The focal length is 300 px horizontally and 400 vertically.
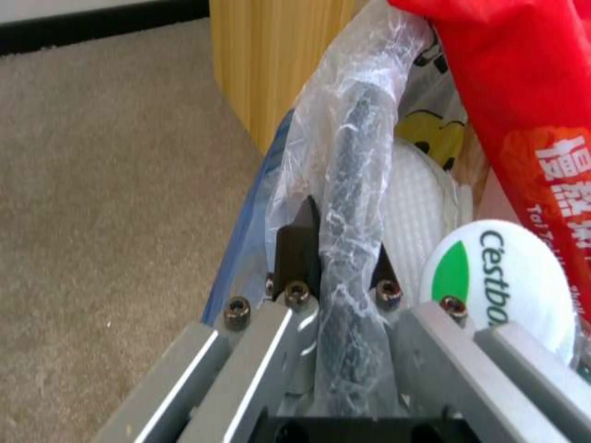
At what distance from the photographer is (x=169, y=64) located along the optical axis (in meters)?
0.707

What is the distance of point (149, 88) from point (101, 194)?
24.0cm

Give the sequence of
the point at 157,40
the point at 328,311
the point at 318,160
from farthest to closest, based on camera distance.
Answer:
the point at 157,40
the point at 318,160
the point at 328,311

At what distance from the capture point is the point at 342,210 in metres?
0.096

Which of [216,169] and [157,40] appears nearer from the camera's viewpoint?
[216,169]

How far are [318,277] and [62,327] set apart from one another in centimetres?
43.1

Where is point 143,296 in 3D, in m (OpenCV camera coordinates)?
(-0.212, 0.079, 0.421)

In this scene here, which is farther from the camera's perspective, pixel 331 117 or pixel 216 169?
pixel 216 169

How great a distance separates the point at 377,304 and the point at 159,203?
48.7 cm

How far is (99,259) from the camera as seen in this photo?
0.438 metres

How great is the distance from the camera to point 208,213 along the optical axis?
0.511 m

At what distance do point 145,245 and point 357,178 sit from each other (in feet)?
1.456

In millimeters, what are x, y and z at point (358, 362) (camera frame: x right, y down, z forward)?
(18, 29, 84)

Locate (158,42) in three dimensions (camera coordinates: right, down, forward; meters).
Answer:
(-0.338, -0.337, 0.748)

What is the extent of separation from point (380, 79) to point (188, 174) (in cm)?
50.1

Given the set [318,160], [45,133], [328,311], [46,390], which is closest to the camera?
[328,311]

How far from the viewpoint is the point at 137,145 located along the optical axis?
0.562 metres

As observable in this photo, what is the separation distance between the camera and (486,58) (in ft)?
0.324

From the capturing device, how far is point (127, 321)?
0.402 metres

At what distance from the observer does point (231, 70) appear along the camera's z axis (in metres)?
0.618

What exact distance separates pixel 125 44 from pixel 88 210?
0.400 m

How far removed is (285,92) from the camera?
469 millimetres

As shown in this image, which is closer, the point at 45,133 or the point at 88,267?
the point at 88,267
